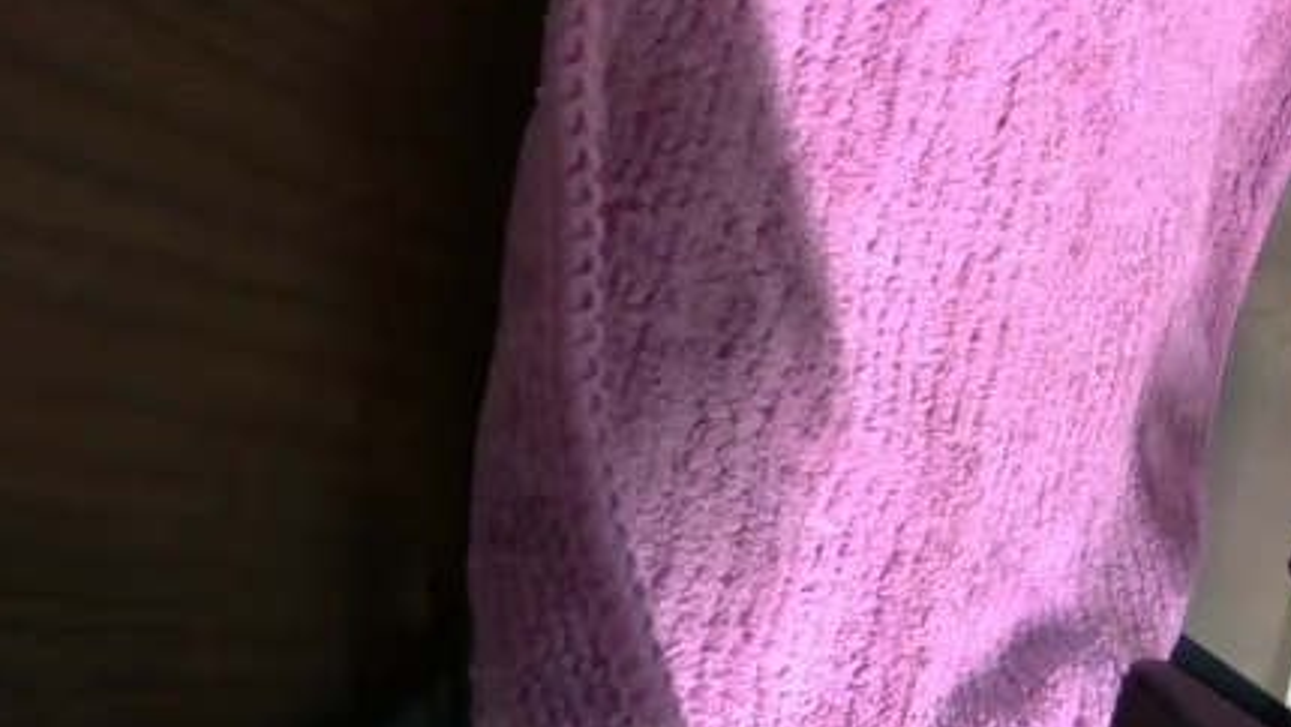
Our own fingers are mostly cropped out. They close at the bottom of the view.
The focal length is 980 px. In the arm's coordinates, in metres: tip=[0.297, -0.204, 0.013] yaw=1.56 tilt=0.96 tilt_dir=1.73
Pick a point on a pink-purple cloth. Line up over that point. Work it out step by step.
Pink-purple cloth: pixel (953, 52)
Going straight down, the gripper lands at: (574, 624)
Gap right in the image ≈ 0.079 m
Gap up in the image ≈ 0.061 m
Image right, in the arm's axes = (cos(yaw), sin(yaw)) = (cos(1.56), sin(1.56)) = (0.011, 1.000)
Image up, in the arm's axes = (-sin(yaw), cos(yaw)) = (-1.000, 0.011)
Move = gap right * image right + gap up * image up = 0.079 * (0.011, 1.000) + 0.061 * (-1.000, 0.011) = (-0.060, 0.080) m
Target = tip + move = (0.297, -0.204) + (-0.060, 0.080) = (0.237, -0.124) m
Length of the move = sqrt((-0.060)^2 + 0.080^2) = 0.100 m
Lined up to begin with (within 0.02 m)? 0.100 >= 0.02, so no
